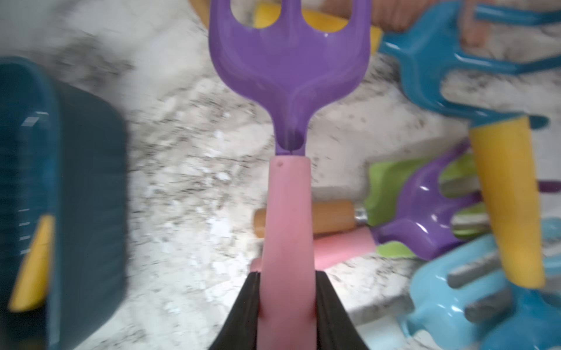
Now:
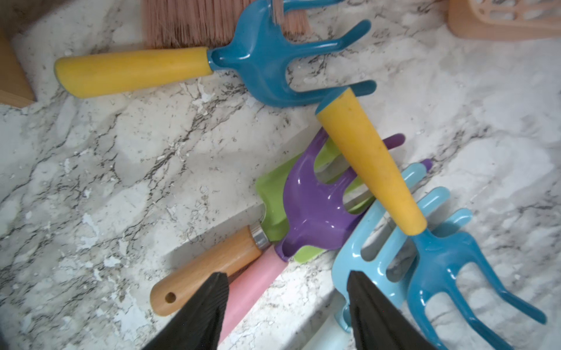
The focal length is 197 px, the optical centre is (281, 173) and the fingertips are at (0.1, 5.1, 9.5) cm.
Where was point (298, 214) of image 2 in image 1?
[404, 213]
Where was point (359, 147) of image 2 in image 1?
[507, 177]
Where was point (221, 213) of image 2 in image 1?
[325, 178]
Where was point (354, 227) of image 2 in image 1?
[449, 250]
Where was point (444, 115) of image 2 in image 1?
out of view
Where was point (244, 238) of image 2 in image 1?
[345, 208]
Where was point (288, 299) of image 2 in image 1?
[352, 280]
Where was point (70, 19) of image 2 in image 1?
out of view
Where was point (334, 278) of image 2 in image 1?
[411, 286]
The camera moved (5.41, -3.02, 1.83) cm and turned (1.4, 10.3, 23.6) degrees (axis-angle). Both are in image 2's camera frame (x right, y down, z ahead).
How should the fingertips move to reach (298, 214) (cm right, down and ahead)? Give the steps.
In image 1: (404, 213)
Lens distortion: small
With the camera's turn undone = (404, 213) rotated by (-1.4, -10.3, -23.6) degrees = (366, 173)
Parallax in x = 366 - 298 = 68 px
Pixels from centre = 366 - 281 = 85 px
Depth = (focal length * move right - pixels from centre * move ahead) / parallax = (197 * 5.41 - 85 * 1.83) / 68 = (1065.77 - 155.55) / 68 = 910.22 / 68 = 13.4 cm
Right of the camera: about 1.2 cm
Down from the camera: about 2.6 cm
Offset = (right, down, depth) - fingertips = (1.2, 2.6, 13.4) - (0.1, 5.1, 9.5) = (1.1, -2.5, 3.9) cm
Between the fingers? no
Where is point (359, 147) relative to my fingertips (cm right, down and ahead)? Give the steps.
In image 1: (507, 177)
Lens distortion: small
With the camera's turn undone = (507, 177) rotated by (-1.4, -10.3, -23.6) degrees = (426, 111)
Parallax in x = 426 - 359 = 67 px
Pixels from centre = 426 - 281 = 145 px
Depth = (focal length * move right - pixels from centre * move ahead) / parallax = (197 * 5.41 - 145 * 1.83) / 67 = (1065.77 - 265.35) / 67 = 800.42 / 67 = 11.9 cm
Right of the camera = (x - centre x) * depth / focal length = (359 - 281) * 11.9 / 197 = 4.7 cm
Down from the camera = (y - centre y) * depth / focal length = (147 - 173) * 11.9 / 197 = -1.6 cm
Offset = (right, down, depth) - fingertips = (4.7, -1.6, 11.9) - (0.1, 5.1, 9.5) = (4.6, -6.7, 2.4) cm
Between the fingers? no
